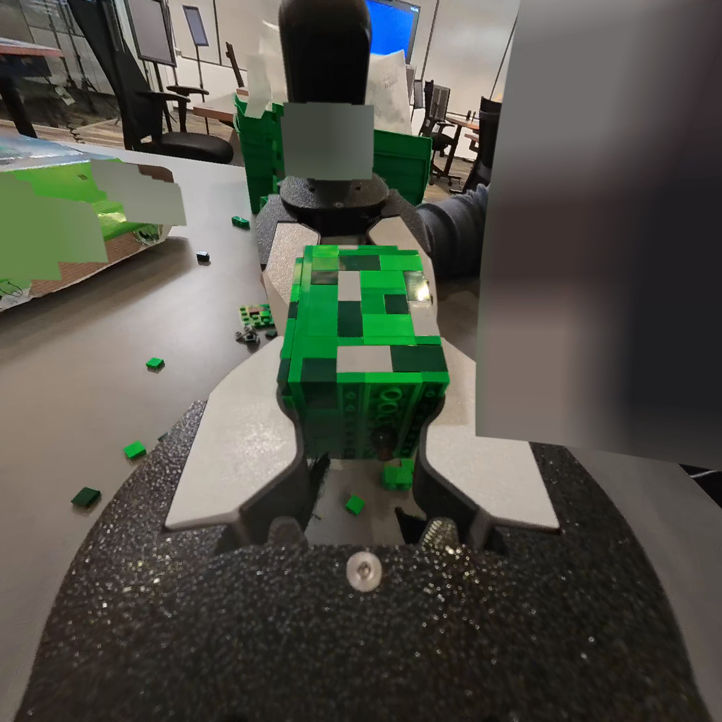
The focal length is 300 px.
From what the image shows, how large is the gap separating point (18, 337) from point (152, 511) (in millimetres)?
257

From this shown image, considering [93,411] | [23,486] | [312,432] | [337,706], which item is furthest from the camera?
[93,411]

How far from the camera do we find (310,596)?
4.7 centimetres

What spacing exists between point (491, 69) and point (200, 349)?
21.958 feet

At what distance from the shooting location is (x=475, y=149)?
3.788 m

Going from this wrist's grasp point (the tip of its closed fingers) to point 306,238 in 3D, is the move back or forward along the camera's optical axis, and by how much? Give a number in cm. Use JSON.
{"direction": "forward", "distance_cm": 3.5}

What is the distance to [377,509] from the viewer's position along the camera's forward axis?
0.166m

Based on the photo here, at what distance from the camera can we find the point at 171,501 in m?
0.063

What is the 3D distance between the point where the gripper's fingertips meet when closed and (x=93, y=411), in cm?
17.1

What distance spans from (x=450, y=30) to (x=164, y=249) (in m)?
6.419

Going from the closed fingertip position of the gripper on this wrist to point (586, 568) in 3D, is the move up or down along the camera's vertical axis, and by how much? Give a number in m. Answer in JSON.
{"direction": "down", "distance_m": 0.046}

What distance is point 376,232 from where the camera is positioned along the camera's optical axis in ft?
0.606

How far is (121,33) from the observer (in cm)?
141.2

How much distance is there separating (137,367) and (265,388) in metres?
0.173

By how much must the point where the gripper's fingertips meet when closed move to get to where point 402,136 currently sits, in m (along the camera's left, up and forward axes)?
(-0.061, 0.319, 0.299)

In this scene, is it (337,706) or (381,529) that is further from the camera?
(381,529)

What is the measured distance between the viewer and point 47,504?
0.144 m

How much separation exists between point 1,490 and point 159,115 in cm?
222.8

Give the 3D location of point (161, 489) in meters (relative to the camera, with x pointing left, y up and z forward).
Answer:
(0.043, -0.028, 0.066)

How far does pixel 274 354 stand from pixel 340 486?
0.099m

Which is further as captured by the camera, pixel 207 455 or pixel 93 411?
pixel 93 411

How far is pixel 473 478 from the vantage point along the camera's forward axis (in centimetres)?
6.9

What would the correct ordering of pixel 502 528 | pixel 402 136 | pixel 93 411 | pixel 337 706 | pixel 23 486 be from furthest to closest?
pixel 402 136 > pixel 93 411 > pixel 23 486 > pixel 502 528 > pixel 337 706

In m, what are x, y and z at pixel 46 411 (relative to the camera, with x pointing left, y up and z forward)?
(0.184, -0.030, 0.178)

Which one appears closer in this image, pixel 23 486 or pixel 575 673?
pixel 575 673

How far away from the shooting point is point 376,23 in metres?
3.945

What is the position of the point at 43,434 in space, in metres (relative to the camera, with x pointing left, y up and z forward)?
(0.175, -0.041, 0.167)
